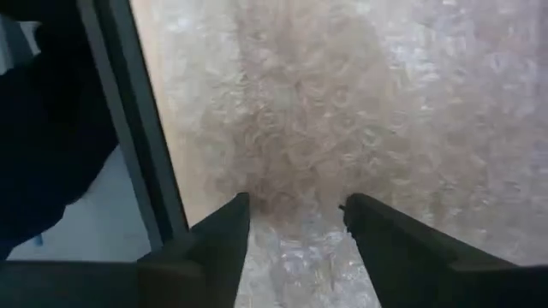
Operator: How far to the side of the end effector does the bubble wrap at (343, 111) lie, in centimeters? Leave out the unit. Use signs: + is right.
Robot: 1.2
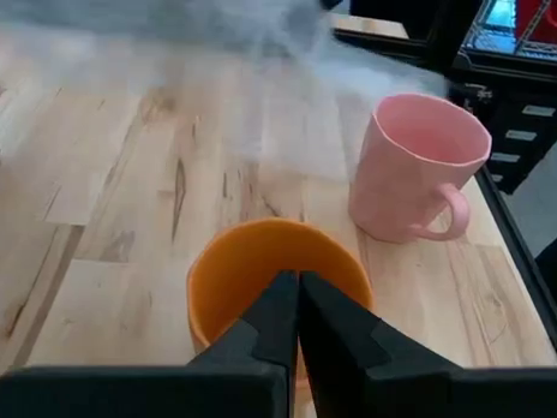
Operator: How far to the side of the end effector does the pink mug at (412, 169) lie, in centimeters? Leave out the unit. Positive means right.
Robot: 9.6
